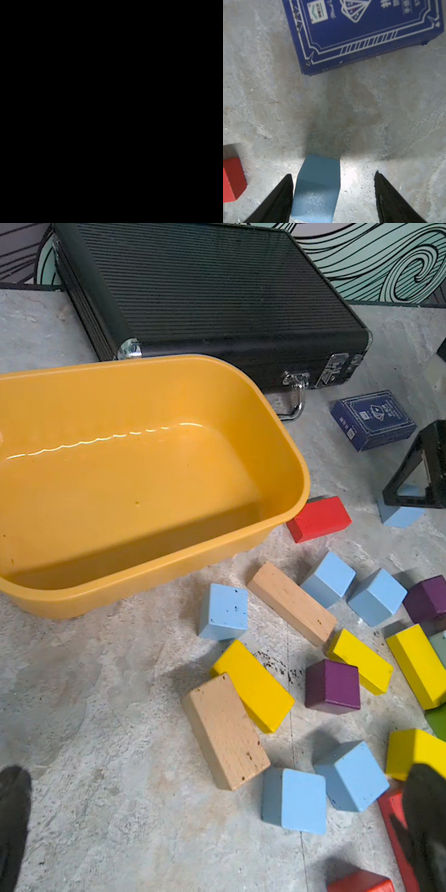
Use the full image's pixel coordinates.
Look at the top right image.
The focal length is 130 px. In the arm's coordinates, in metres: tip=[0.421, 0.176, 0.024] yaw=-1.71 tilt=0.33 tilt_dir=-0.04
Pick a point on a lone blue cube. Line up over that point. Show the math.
Lone blue cube: pixel (317, 185)
Where the gripper would land: (331, 181)
Error right in the picture ≈ -0.008 m
Error up in the picture ≈ 0.007 m (as if seen from straight overhead; perspective puts the point's pixel below the landing spot)
Picture right, in the arm's axes = (cos(yaw), sin(yaw)) = (cos(-1.71), sin(-1.71)) = (-0.139, -0.990)
Picture up, in the arm's axes = (-sin(yaw), cos(yaw)) = (0.990, -0.139)
Move = error right * picture right + error up * picture up = -0.008 * (-0.139, -0.990) + 0.007 * (0.990, -0.139) = (0.008, 0.007) m
Target = tip + move = (0.421, 0.176) + (0.008, 0.007) = (0.429, 0.183) m
Distance to move = sqrt(0.008^2 + 0.007^2) = 0.011 m
Lined up to begin with (within 0.02 m)? 0.011 < 0.02, so yes
